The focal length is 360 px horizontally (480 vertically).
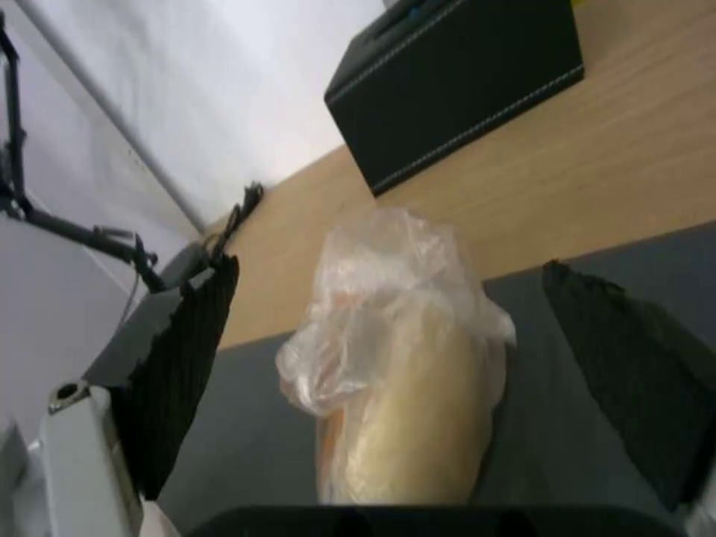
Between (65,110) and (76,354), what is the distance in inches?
17.54

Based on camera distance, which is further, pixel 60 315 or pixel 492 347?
pixel 60 315

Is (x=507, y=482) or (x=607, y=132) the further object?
(x=607, y=132)

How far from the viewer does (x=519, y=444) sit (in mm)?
159

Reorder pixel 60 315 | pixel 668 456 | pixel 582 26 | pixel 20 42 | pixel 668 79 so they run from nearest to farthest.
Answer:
pixel 668 456, pixel 668 79, pixel 582 26, pixel 20 42, pixel 60 315

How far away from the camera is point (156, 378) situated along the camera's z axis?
8.1cm

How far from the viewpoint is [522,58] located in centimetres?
28.3

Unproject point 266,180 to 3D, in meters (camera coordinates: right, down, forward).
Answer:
(-0.165, -0.115, 0.651)

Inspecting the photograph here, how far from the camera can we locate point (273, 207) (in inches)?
23.04

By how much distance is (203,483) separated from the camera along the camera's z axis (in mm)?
291

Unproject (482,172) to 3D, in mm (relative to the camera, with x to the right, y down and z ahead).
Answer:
(98, -56, 290)

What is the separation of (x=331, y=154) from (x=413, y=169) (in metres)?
0.244

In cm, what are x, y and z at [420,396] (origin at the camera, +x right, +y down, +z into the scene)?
(2.3, 3.7, 13.8)

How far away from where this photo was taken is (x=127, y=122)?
686 millimetres

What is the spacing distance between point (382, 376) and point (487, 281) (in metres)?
0.107

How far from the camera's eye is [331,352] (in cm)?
15.1

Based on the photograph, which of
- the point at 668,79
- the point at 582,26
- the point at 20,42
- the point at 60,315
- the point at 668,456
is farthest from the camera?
the point at 60,315

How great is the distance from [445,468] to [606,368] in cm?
6.6

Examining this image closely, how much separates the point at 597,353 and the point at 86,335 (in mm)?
1088

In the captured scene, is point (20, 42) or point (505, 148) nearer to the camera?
point (505, 148)

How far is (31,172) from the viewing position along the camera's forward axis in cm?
80.1

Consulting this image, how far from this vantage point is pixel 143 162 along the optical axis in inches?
27.54

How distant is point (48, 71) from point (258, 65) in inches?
15.95
